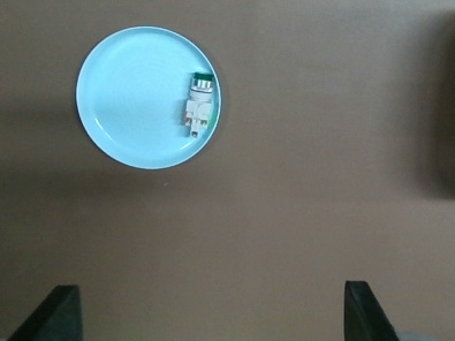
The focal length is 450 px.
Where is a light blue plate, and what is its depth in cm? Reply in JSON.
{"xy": [136, 74], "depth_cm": 57.8}
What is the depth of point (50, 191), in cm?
61.6
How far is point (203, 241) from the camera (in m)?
0.634
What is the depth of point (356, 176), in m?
0.613
